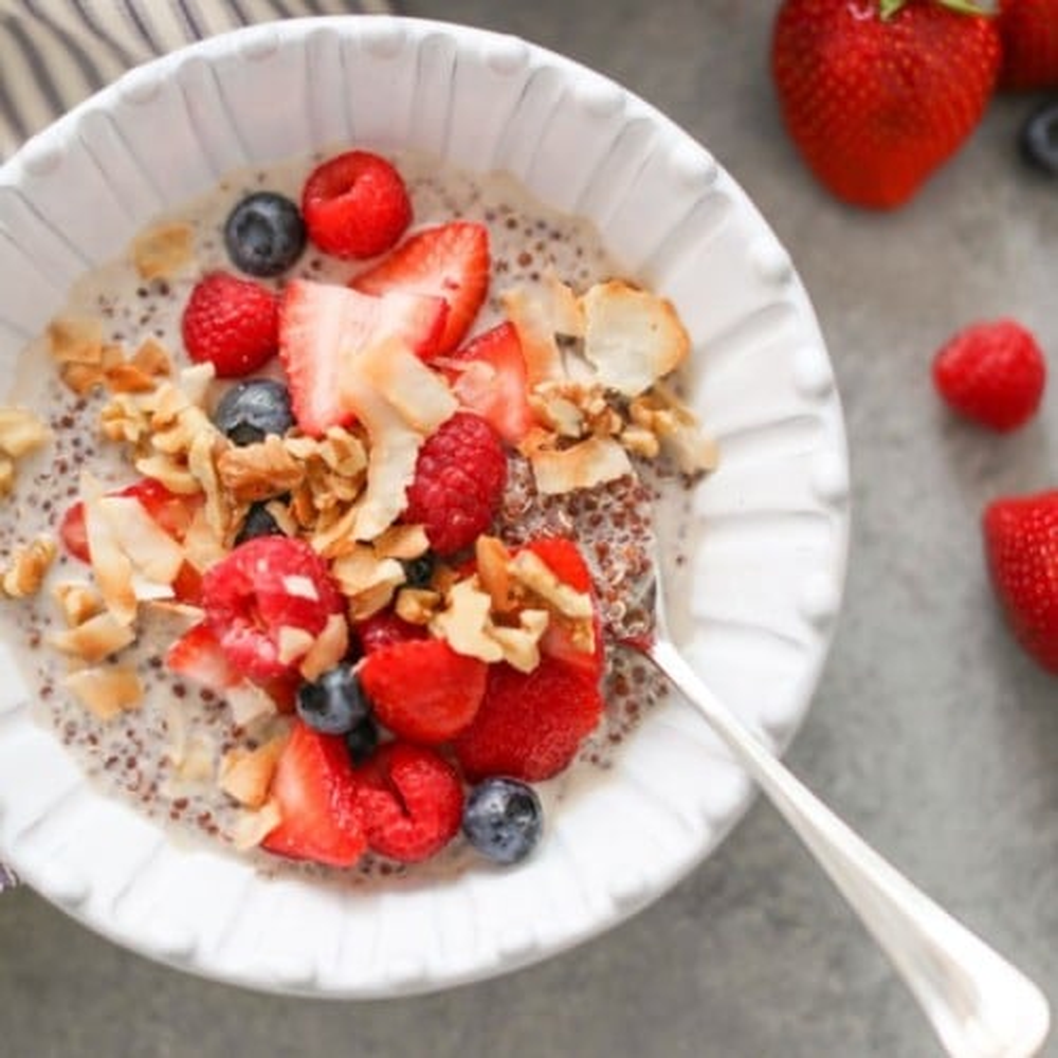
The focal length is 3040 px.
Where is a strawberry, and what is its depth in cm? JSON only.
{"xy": [339, 341], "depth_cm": 54.2}
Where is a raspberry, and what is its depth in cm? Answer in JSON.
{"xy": [267, 602], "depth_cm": 51.8}
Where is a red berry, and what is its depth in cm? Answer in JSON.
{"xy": [530, 722], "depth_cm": 53.4}
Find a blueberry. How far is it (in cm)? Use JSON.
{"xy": [265, 233], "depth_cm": 55.0}
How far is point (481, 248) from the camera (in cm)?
55.4
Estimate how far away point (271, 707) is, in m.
0.54
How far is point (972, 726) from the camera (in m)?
0.60
